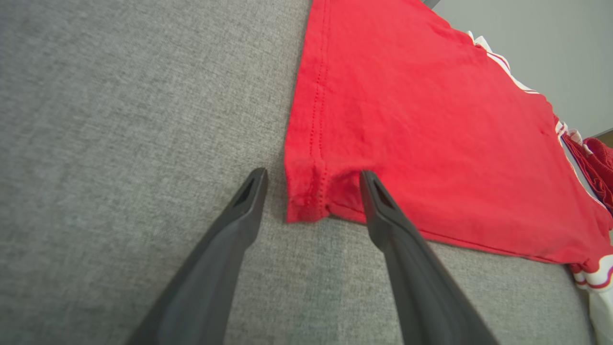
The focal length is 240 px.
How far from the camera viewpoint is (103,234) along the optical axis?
0.220ft

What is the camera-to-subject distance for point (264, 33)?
0.124m

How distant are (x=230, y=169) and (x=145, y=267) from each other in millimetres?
41

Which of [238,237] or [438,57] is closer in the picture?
[238,237]

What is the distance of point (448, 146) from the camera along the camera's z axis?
0.159 metres

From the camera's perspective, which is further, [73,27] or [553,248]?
[553,248]

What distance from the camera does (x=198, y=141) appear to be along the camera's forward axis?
88 mm

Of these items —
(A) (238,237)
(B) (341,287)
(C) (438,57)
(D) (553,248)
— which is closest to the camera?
(A) (238,237)

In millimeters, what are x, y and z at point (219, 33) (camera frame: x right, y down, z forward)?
(-41, -63, 110)

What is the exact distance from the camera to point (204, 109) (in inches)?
3.67

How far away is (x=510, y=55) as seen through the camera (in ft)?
2.143

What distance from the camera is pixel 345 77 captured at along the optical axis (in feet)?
0.439

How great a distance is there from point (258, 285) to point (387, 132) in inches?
3.93

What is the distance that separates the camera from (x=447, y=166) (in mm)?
150

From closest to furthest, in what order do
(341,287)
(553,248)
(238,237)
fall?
1. (238,237)
2. (341,287)
3. (553,248)

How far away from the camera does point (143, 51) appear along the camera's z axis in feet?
0.296

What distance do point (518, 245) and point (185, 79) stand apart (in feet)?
0.704

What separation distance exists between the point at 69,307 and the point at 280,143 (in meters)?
0.084

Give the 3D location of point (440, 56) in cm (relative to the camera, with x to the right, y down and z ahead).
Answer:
(12.9, -10.5, 22.1)

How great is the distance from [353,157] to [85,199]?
10.2 centimetres

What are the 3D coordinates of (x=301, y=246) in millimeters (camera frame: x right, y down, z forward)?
(-2, 32, 92)

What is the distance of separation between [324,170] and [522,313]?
15.8 centimetres

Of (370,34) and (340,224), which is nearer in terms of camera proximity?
(340,224)
